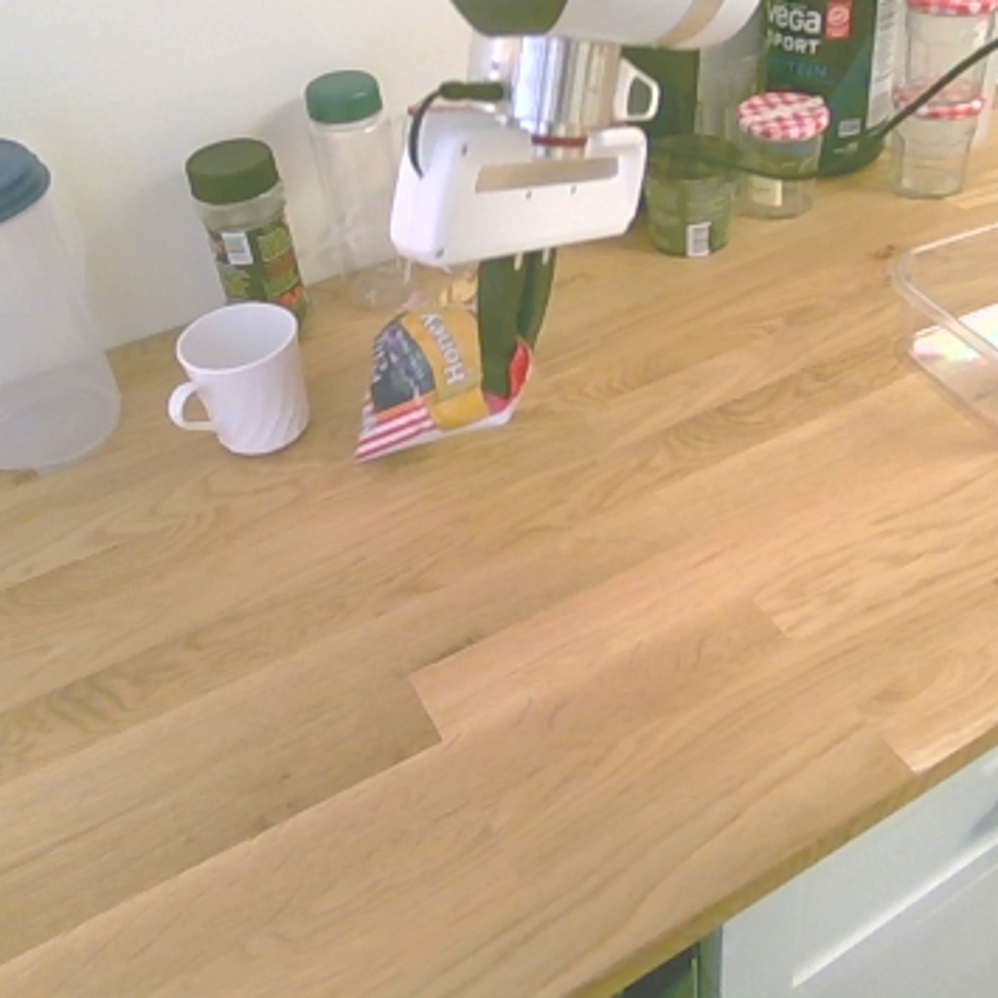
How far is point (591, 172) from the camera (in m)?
0.702
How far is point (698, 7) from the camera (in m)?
0.539
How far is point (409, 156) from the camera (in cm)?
59.3
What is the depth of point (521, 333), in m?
0.699
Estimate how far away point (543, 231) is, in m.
0.675
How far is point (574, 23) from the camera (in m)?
0.503
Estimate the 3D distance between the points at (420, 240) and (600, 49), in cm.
14.5
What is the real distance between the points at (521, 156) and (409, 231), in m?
0.082
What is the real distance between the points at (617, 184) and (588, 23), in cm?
22.1
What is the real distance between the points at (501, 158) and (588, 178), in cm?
9.3
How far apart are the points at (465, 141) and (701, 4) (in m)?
0.147
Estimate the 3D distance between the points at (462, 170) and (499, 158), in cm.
3.0
